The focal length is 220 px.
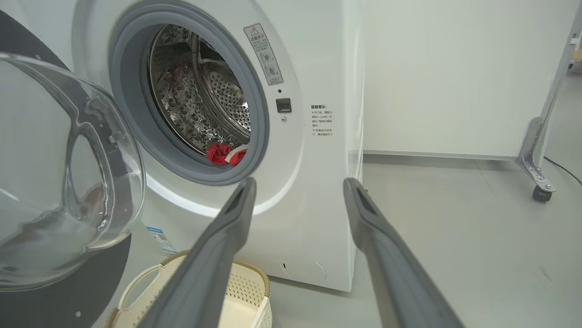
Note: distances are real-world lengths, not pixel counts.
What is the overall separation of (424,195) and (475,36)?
51.2 cm

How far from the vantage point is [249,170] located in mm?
401

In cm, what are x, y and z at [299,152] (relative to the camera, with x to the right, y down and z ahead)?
(1.6, -4.6, 34.7)

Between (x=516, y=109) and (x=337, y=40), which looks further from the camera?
(x=516, y=109)

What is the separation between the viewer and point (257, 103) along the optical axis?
1.064 ft

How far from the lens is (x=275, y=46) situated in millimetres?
275

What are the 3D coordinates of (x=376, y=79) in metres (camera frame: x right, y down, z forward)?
(0.309, -0.367, 0.787)

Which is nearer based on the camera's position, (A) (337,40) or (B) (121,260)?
(A) (337,40)

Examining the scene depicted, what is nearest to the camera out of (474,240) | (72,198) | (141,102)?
(72,198)

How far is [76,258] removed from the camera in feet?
0.833

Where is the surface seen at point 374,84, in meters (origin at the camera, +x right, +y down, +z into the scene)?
(0.305, -0.353, 0.796)

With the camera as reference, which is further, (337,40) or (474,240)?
(474,240)

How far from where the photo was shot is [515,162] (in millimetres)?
836

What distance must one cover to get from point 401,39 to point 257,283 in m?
0.832

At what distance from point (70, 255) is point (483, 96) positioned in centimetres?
107.4

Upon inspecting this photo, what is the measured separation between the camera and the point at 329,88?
272 mm

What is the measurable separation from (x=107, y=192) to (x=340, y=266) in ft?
1.344

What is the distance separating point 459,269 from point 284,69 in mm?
596

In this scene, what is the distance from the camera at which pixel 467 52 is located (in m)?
0.670

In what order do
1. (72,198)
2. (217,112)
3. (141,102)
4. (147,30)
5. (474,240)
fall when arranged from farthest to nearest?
(217,112) > (474,240) > (141,102) > (147,30) > (72,198)

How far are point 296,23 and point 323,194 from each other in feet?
0.773

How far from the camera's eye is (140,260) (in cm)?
69.1

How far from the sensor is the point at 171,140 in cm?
50.4
